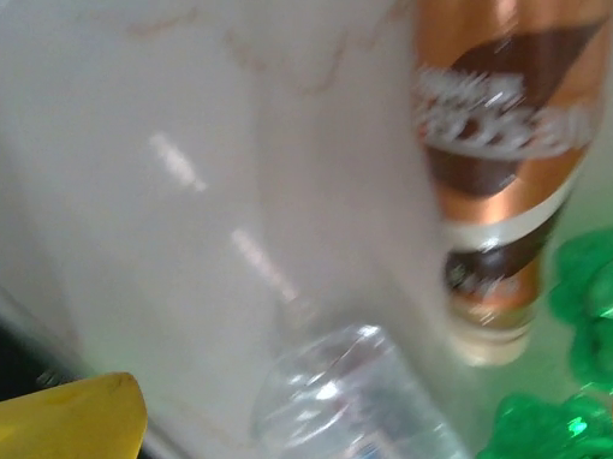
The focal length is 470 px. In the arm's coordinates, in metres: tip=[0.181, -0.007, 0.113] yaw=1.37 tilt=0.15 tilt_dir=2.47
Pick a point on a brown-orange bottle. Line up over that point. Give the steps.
Brown-orange bottle: at (507, 137)
Going straight down, the gripper lands at: (359, 228)
Gap right in the image ~ 0.039 m
Gap up in the image ~ 0.044 m
Image right, in the arm's axes = (cos(yaw), sin(yaw)) = (cos(1.37), sin(1.37)) = (0.199, 0.980)
Image up, in the arm's axes = (-sin(yaw), cos(yaw)) = (-0.980, 0.199)
Move = gap right * image right + gap up * image up = 0.039 * (0.199, 0.980) + 0.044 * (-0.980, 0.199) = (-0.035, 0.047) m
Target = tip + move = (0.181, -0.007) + (-0.035, 0.047) = (0.146, 0.040) m
Distance to move = sqrt((-0.035)**2 + 0.047**2) = 0.059 m
Lined up to begin with (within 0.02 m)? 0.059 >= 0.02, so no
